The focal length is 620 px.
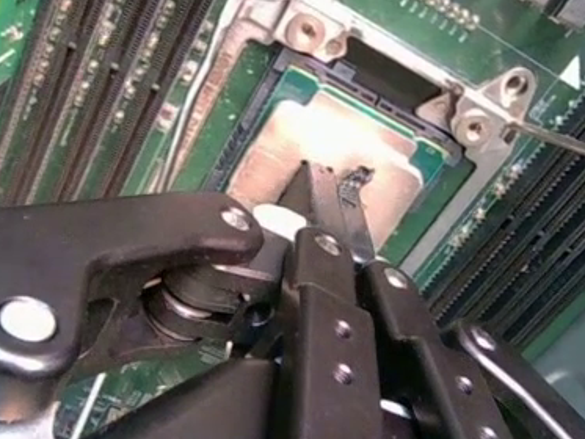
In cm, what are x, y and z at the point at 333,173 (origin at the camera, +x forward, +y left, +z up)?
(15.3, -1.0, 1.1)

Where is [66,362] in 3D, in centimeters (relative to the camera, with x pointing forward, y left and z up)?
(6.6, 2.4, -1.6)

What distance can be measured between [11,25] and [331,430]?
0.331ft

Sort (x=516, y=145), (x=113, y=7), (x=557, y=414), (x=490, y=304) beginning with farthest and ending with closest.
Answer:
(x=490, y=304), (x=516, y=145), (x=113, y=7), (x=557, y=414)

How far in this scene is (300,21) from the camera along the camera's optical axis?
0.443ft

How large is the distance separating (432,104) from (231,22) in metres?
0.05

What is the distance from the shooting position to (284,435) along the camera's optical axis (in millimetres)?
68

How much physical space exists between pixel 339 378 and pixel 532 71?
0.10m

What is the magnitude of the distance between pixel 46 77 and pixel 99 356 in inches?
2.98

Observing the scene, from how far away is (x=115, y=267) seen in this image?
0.09 m

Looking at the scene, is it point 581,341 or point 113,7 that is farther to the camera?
point 581,341

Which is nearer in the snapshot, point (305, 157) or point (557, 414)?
point (557, 414)

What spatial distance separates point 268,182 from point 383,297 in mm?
51

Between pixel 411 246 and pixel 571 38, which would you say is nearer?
pixel 571 38

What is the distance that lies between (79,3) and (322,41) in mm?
54

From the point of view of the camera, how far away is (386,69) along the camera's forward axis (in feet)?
0.48

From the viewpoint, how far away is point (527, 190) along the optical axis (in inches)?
6.40

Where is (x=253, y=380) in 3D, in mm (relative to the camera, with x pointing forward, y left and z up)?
(79, 5, -21)

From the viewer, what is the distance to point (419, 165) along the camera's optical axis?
0.15 meters

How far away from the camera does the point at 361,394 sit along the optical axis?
0.08 m

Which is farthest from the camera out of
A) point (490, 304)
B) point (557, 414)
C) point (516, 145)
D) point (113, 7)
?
point (490, 304)

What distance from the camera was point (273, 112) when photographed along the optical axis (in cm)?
14.5

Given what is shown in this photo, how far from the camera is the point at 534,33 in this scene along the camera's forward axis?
0.14 metres
